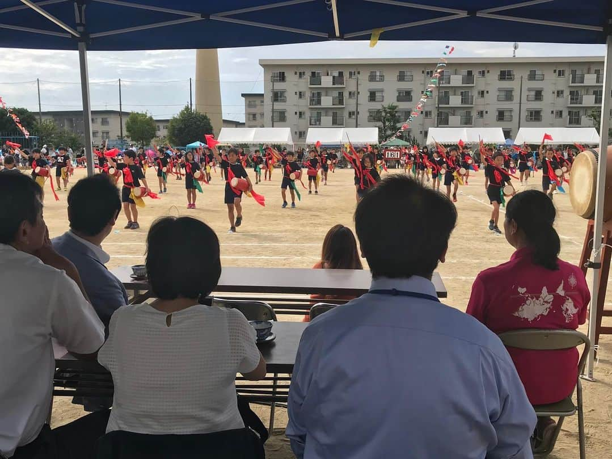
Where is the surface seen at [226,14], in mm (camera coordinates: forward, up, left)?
(3491, 1453, 536)

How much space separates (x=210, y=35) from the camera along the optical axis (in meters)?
3.84

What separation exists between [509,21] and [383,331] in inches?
116

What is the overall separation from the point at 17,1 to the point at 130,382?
2.96 meters

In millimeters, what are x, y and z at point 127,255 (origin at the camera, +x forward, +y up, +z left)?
(7357, -363, 2544)

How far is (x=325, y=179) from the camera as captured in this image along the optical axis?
858 inches

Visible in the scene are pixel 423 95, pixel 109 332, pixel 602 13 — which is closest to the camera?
pixel 109 332

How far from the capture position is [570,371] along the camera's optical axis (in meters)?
2.10

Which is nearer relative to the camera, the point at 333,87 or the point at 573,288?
the point at 573,288

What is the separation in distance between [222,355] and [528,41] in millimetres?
3242

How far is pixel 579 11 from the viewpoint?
10.1 ft

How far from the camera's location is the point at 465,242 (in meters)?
8.39

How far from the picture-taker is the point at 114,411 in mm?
1451

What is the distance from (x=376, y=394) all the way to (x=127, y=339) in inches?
28.1

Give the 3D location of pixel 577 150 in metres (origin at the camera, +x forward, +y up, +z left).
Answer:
(34.68, 5.30, -18.21)

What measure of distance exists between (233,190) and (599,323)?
271 inches

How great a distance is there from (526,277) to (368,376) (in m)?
1.28

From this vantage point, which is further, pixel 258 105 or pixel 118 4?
pixel 258 105

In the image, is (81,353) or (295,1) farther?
(295,1)

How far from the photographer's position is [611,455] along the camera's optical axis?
2.60m

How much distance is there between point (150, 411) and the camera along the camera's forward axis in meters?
1.38

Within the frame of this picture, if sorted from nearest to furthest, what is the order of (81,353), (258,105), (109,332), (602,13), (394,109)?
(109,332), (81,353), (602,13), (394,109), (258,105)

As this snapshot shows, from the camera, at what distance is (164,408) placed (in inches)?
54.4
